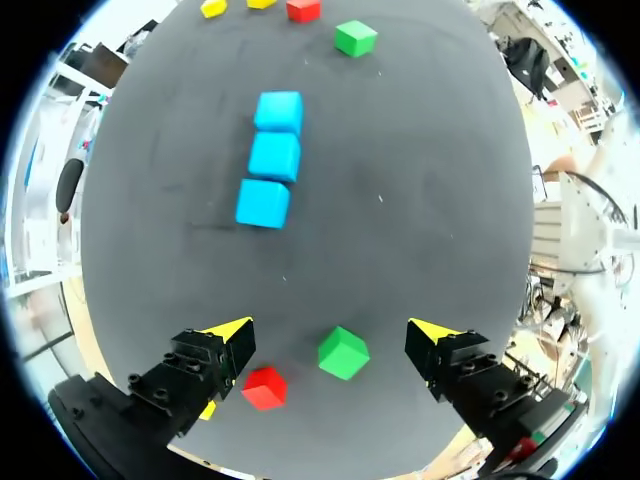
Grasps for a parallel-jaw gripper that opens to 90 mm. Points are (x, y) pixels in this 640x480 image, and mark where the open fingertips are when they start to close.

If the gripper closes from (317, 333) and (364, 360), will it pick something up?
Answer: Yes

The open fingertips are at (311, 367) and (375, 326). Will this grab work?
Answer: Yes

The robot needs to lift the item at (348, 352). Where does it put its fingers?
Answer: [[304, 339], [376, 355]]

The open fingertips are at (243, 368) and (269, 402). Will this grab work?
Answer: Yes

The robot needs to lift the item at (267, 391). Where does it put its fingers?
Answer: [[229, 368], [306, 396]]

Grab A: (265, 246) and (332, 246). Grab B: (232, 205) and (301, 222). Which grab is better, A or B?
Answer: B

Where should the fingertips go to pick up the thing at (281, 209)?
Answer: [[236, 201], [300, 211]]

